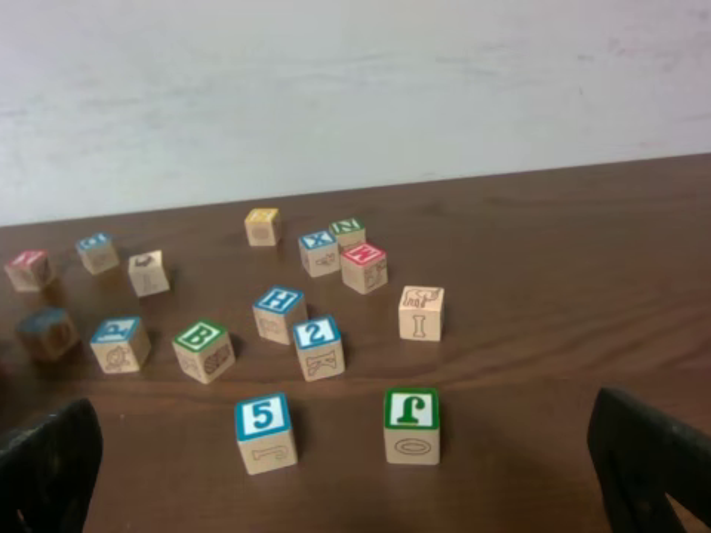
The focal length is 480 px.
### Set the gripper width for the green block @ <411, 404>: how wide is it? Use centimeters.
Side to side, the width of the green block @ <411, 404> is about 3.0 centimeters.

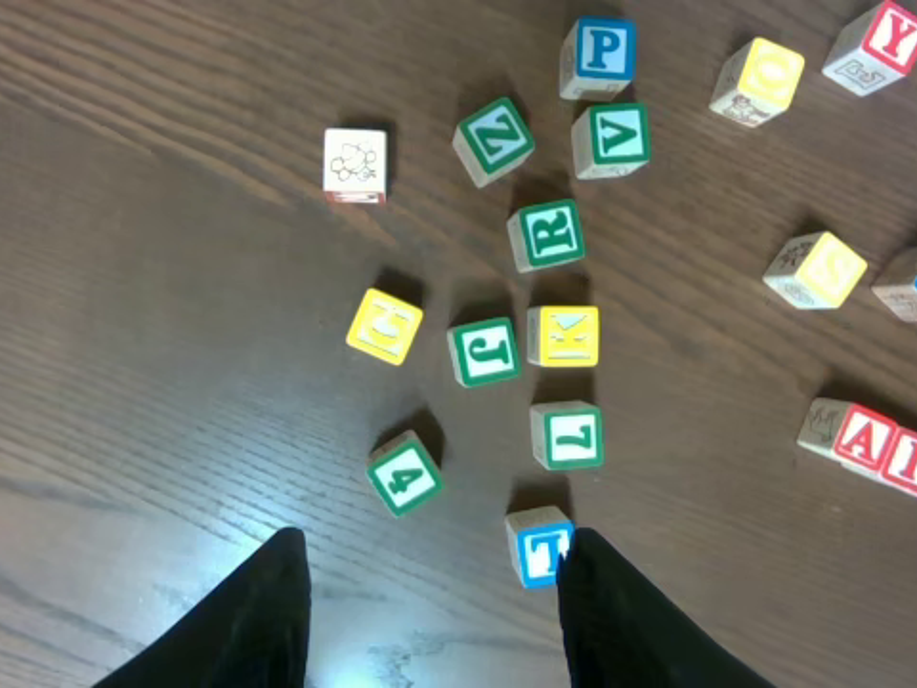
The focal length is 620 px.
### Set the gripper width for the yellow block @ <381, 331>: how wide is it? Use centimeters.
Side to side, the width of the yellow block @ <381, 331> is about 3.0 centimeters.

